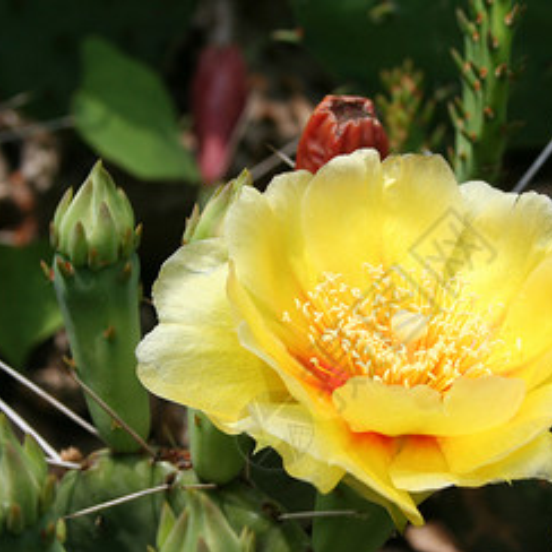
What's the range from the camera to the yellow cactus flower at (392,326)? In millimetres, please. 294 millimetres.
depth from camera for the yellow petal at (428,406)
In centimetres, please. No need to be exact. 27 centimetres.
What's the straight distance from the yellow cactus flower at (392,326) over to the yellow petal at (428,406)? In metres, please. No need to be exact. 0.02 metres.
